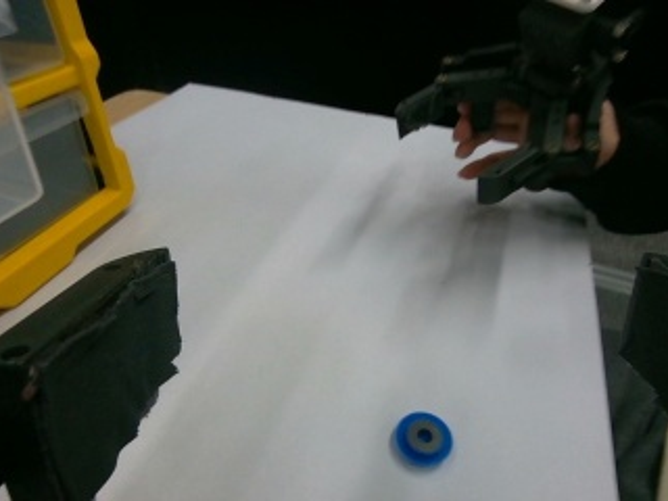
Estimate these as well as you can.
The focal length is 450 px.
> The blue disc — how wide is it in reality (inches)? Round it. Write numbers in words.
one inch
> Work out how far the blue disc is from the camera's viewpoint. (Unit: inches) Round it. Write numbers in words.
nine inches
